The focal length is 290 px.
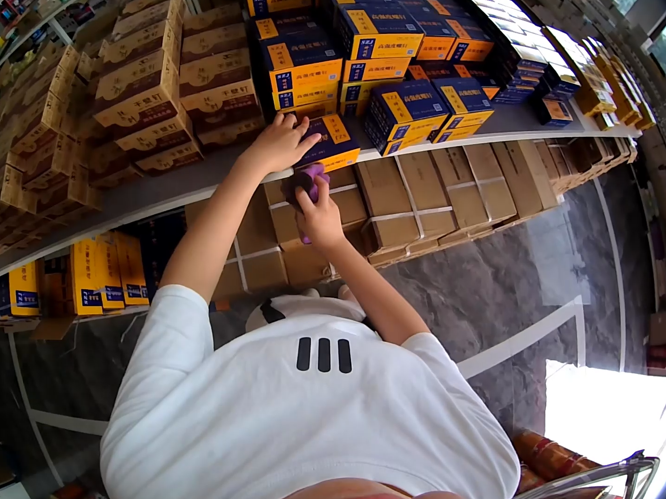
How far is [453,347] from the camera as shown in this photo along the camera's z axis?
5.336 ft

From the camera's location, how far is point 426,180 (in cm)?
86.3

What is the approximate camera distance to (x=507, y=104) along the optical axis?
653mm

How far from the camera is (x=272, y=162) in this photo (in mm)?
414

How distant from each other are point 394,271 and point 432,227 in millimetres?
795

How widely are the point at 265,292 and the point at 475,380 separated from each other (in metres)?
1.502

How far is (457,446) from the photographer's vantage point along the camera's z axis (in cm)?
19.5

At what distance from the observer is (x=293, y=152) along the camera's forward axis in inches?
16.94

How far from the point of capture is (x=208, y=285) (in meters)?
0.377

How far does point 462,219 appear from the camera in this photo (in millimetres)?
863

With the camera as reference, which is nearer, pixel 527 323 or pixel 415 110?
pixel 415 110

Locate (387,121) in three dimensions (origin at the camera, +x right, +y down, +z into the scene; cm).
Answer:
(10.1, -22.5, 46.6)

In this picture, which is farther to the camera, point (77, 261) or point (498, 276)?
point (498, 276)

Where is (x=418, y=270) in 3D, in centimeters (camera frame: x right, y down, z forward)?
(49.9, 12.2, 162.0)

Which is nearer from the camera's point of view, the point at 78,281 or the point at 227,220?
the point at 227,220

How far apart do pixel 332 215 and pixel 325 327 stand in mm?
204

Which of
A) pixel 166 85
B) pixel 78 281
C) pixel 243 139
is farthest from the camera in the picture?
pixel 78 281

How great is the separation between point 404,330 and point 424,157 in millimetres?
656

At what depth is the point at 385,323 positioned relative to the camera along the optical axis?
44.9 cm

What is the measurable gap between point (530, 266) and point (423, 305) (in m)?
0.991

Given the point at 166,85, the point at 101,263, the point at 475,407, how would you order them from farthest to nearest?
the point at 101,263 → the point at 166,85 → the point at 475,407

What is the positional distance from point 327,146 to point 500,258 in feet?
5.705

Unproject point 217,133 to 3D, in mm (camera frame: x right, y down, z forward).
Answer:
(-219, -226, 489)
